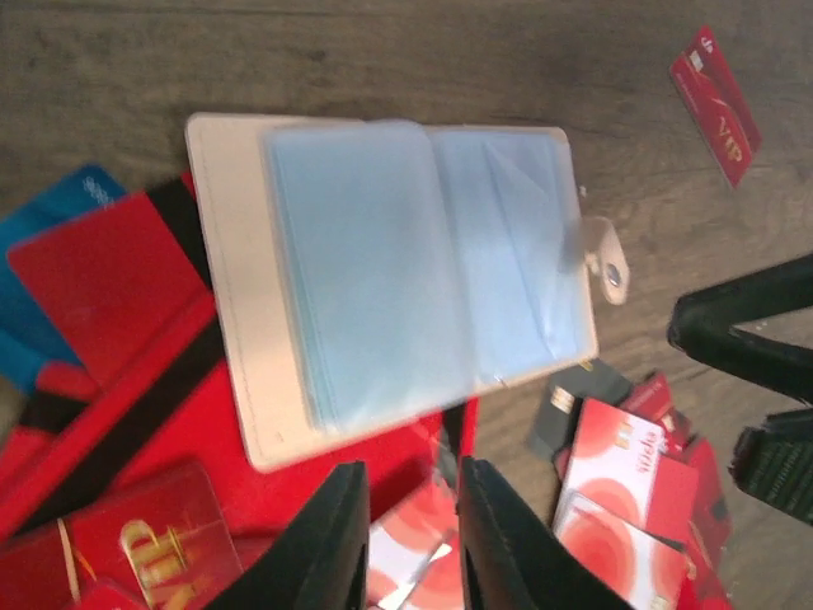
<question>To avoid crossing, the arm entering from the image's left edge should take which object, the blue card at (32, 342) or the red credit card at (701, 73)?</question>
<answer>the blue card</answer>
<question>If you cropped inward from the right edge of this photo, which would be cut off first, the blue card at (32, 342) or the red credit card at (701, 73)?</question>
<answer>the red credit card</answer>
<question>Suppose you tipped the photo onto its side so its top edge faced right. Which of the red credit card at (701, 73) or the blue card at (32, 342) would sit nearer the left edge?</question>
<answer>the blue card</answer>
